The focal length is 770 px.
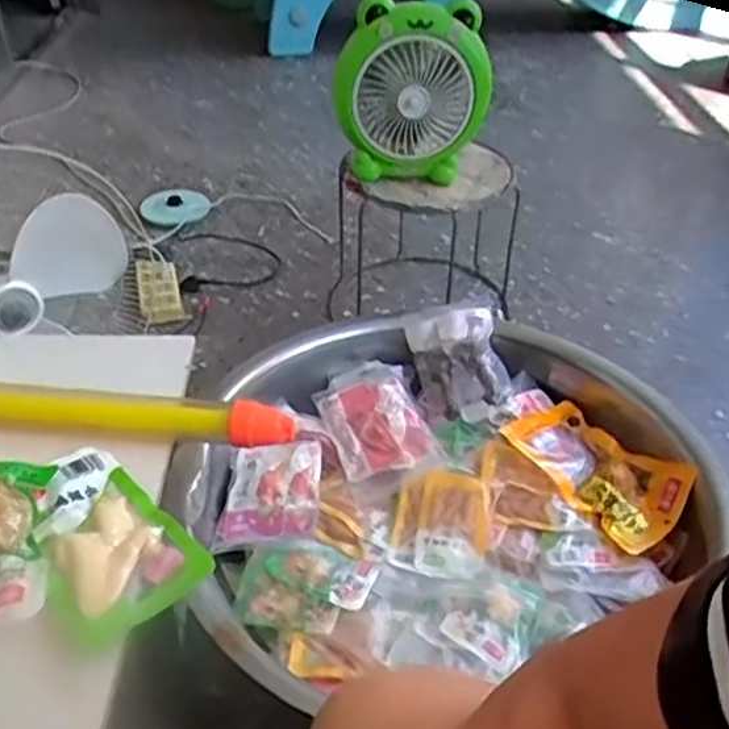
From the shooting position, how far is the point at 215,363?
131.8 cm

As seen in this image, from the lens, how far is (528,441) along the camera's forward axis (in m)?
1.023

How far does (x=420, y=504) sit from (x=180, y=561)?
1.812 feet

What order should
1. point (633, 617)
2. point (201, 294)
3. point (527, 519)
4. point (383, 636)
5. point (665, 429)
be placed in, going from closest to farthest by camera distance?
1. point (633, 617)
2. point (383, 636)
3. point (527, 519)
4. point (665, 429)
5. point (201, 294)

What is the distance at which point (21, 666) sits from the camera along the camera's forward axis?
37.9 centimetres

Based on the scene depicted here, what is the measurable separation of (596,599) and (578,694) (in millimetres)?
585

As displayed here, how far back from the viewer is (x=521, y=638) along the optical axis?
81.8 centimetres

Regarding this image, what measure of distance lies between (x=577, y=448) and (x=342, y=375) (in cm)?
35.1

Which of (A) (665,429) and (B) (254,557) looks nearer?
(B) (254,557)

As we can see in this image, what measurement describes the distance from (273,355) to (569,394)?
0.455 m

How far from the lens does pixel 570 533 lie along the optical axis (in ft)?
3.067

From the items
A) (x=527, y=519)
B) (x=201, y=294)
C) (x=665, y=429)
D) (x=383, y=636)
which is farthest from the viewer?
(x=201, y=294)

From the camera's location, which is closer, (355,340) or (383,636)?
(383,636)

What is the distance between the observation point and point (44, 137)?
6.597 ft

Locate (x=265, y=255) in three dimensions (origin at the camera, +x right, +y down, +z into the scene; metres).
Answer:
(-0.208, -0.227, 1.597)

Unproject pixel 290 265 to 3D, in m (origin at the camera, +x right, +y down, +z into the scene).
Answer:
(-0.156, -0.208, 1.599)

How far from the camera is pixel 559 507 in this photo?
37.81 inches

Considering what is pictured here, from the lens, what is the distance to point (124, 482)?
486 millimetres

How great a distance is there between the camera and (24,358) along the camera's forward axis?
1.973 feet

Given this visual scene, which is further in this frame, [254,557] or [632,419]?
[632,419]

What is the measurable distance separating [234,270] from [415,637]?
0.957m

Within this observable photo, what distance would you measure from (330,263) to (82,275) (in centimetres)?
59.9

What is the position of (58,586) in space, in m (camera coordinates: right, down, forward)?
(-0.166, 0.120, 0.410)
